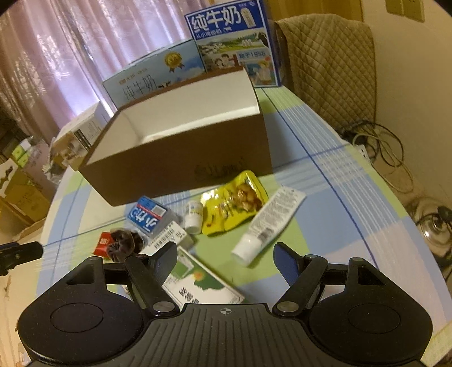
Query: If a lidar swept both from the same distance, which of the white tube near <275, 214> or the brown box near <195, 133> would it hit with more beams?
[A] the white tube
[B] the brown box
Result: B
Query: If the brown box near <195, 133> were used as a stand-in for the size of the yellow snack bag near <229, 204>, would that overestimate or underestimate the size of the yellow snack bag near <229, 204>?
[A] overestimate
[B] underestimate
Result: A
